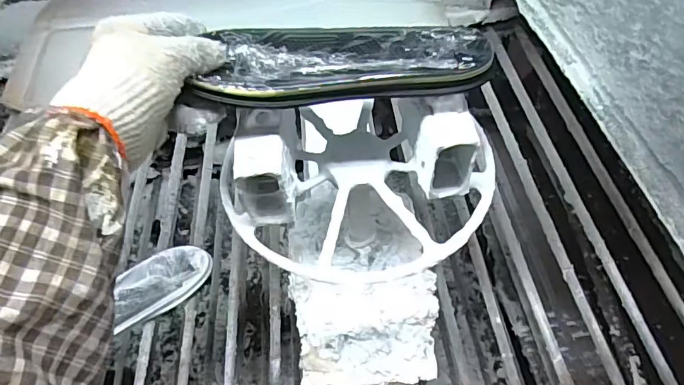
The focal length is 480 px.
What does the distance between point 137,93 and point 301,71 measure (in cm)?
13.6

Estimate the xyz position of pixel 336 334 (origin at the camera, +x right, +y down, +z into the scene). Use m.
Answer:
(-0.007, 0.176, 0.590)

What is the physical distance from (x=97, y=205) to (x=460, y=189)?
12.56 inches

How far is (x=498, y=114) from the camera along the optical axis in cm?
97.0

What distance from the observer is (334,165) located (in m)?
0.48

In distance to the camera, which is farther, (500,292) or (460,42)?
(500,292)

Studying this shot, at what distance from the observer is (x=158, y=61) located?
1.050 ft

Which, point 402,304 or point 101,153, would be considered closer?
point 101,153

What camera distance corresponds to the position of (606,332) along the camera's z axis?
992mm

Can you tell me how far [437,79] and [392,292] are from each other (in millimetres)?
307

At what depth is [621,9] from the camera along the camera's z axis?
645mm

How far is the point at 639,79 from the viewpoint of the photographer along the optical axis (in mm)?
625

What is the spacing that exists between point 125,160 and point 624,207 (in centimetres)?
77.2

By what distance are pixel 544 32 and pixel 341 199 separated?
1.857ft

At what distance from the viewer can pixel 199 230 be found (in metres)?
0.84

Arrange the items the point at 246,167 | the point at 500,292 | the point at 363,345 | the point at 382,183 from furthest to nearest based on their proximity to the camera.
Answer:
the point at 500,292 > the point at 363,345 > the point at 382,183 > the point at 246,167

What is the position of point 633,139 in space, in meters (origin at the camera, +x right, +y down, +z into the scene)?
(0.397, -0.072, 0.649)

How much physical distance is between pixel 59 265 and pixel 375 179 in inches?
11.60

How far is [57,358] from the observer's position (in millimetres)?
258

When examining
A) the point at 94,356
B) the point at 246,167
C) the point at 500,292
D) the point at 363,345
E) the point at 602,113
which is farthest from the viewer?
the point at 500,292

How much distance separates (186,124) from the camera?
37.6cm

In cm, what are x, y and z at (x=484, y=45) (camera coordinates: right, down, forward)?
(12.2, -12.6, 40.6)

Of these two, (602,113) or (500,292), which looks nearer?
(602,113)
